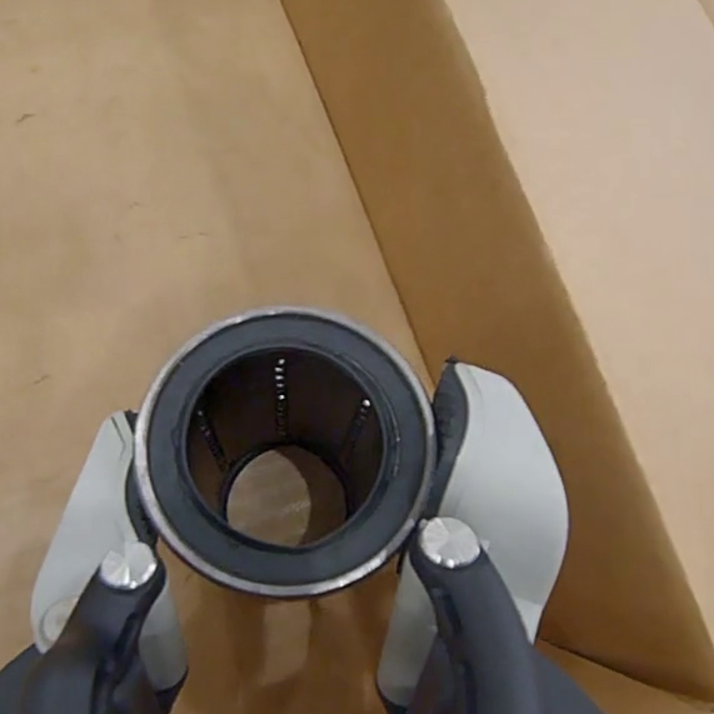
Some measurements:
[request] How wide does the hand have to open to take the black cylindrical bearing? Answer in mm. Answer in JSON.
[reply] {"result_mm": 52}
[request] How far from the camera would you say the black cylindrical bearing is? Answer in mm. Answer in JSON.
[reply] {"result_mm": 122}
